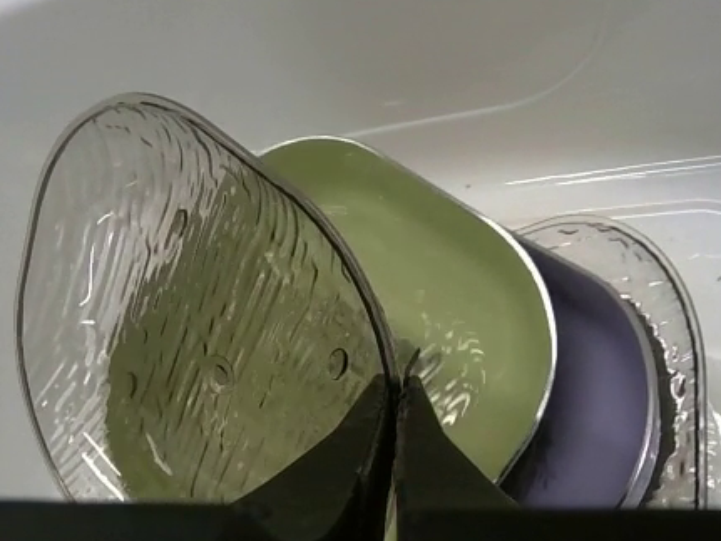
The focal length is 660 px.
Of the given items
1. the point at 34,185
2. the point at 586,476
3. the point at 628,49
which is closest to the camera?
the point at 586,476

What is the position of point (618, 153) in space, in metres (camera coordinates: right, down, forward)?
(0.107, -0.049, 0.266)

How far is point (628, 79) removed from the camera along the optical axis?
237 mm

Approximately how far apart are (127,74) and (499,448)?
224 millimetres

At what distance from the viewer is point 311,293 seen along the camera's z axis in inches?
6.48

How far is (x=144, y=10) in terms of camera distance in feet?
0.844

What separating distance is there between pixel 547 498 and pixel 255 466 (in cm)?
7.7

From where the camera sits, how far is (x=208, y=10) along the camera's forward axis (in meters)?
0.252

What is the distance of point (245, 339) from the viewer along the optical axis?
0.173m

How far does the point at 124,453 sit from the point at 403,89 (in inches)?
6.75

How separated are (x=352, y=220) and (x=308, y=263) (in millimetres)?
60

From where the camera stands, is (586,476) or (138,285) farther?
(138,285)

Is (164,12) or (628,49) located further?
(164,12)

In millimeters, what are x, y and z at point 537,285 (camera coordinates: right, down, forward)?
(48, 4, 174)

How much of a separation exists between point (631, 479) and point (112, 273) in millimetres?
149

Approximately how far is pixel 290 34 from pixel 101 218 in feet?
0.353

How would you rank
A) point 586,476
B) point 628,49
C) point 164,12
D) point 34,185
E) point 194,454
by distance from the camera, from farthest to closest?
point 34,185 → point 164,12 → point 628,49 → point 194,454 → point 586,476

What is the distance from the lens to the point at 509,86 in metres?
0.257

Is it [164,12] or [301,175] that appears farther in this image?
[164,12]

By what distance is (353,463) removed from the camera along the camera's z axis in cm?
9.3

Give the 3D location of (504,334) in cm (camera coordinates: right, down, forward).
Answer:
(4.0, 1.8, 17.9)

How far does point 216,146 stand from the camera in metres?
0.174

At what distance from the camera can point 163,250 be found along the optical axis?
0.602 ft
